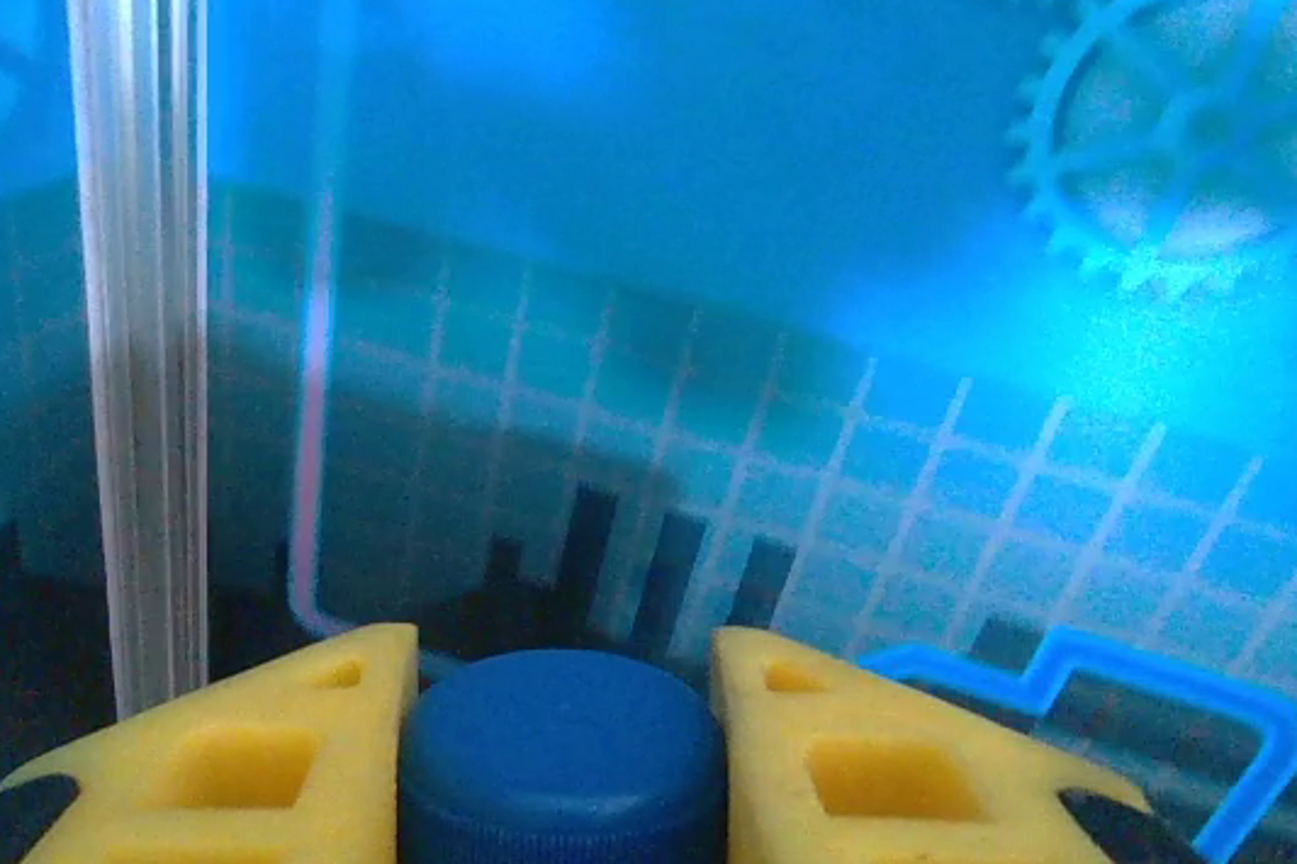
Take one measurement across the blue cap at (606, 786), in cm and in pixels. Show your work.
True size: about 2.7 cm
Edges: (400, 786), (723, 786)
Size in pixels = 723 - 400 = 323 px
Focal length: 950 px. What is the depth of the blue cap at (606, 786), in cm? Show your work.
Depth = focal length * true size / size in pixels = 950 * 2.7 / 323 = 7.9 cm
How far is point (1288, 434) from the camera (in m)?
0.359
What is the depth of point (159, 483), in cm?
48.7
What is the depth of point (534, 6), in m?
0.367
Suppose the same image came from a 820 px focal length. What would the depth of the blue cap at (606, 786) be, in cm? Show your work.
Depth = focal length * true size / size in pixels = 820 * 2.7 / 323 = 6.9 cm
